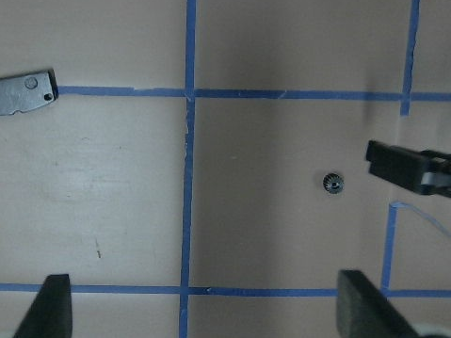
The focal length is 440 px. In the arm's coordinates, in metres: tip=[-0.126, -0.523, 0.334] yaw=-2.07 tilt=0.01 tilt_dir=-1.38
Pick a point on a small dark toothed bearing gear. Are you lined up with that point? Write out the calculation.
Small dark toothed bearing gear: pixel (332, 181)
Where the gripper would land: (178, 142)
Error right in the image: about 0.175 m
Error up in the image: about -0.048 m
Image right, in the arm's axes = (cos(yaw), sin(yaw)) = (cos(-2.07), sin(-2.07)) = (-0.479, -0.878)
Image up, in the arm's axes = (-sin(yaw), cos(yaw)) = (0.878, -0.479)
Move = error right * image right + error up * image up = 0.175 * (-0.479, -0.878) + (-0.048) * (0.878, -0.479) = (-0.126, -0.131) m
Target = tip + move = (-0.126, -0.523) + (-0.126, -0.131) = (-0.252, -0.654) m
Length of the move = sqrt((-0.126)^2 + (-0.131)^2) = 0.182 m
Lined up (within 0.02 m)? 0.182 >= 0.02, so no
